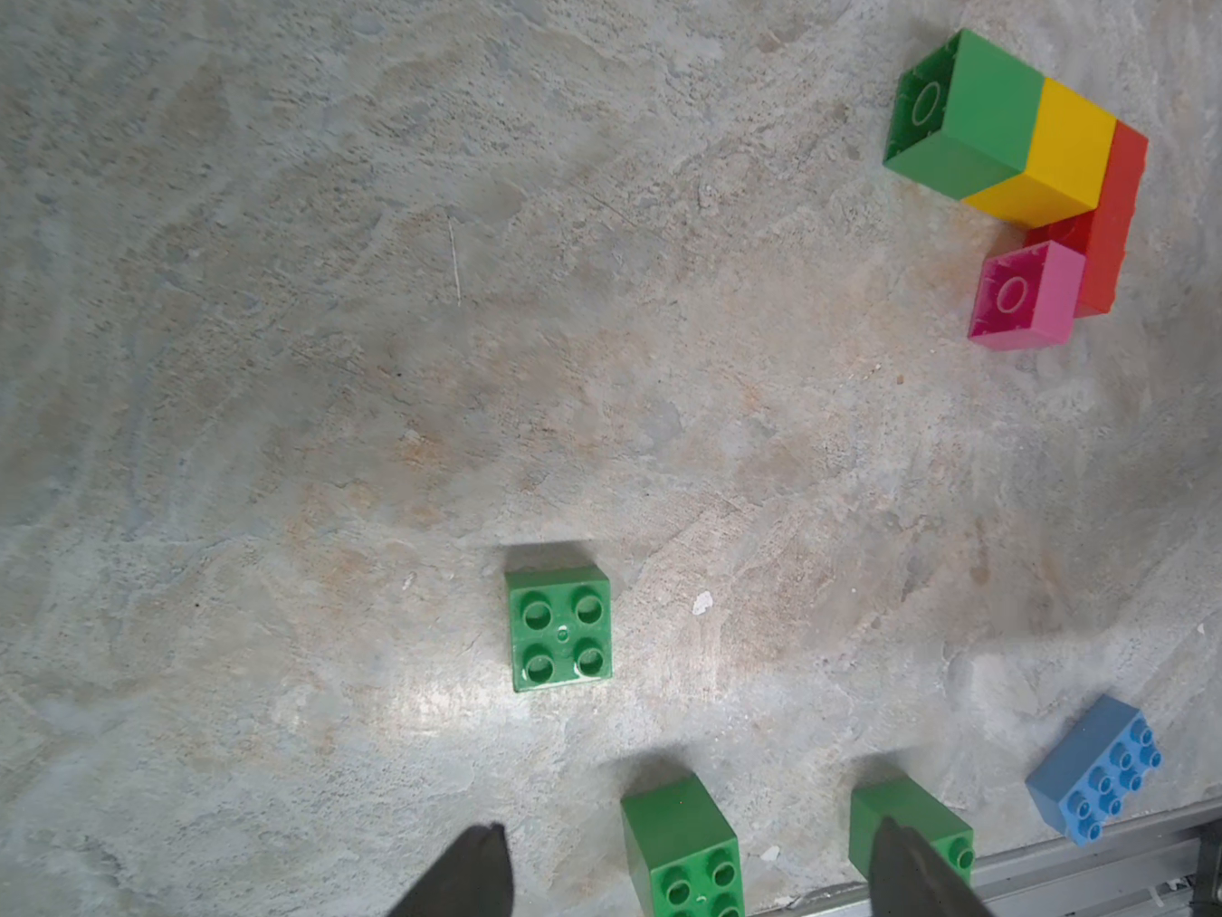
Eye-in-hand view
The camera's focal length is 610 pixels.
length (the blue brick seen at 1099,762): 70 mm.
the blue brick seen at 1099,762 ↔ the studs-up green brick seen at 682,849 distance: 226 mm.
